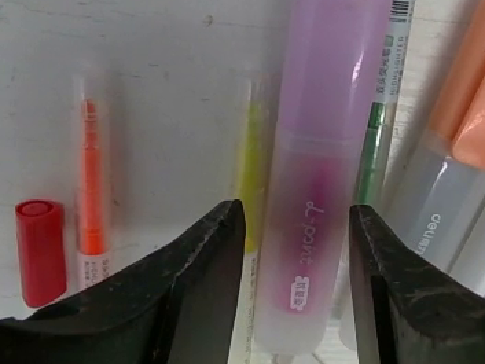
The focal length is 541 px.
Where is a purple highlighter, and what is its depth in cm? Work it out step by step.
Position in the image: (322, 124)
Endpoints: (273, 155), (357, 168)
Span in the image = √((357 − 273)² + (168 − 155)²) = 85 px
True span ≈ 2.3 cm
Distance = focal length × true span ÷ span in the image = 541 × 2.3 ÷ 85 = 14.6 cm
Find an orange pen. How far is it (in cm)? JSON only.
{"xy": [92, 165], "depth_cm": 15.1}
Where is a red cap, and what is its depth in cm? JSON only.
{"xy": [40, 250], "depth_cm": 15.6}
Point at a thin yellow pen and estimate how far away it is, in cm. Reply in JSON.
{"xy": [248, 151], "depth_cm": 15.5}
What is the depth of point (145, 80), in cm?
14.6
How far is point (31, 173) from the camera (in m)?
0.155
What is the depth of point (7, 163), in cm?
15.3
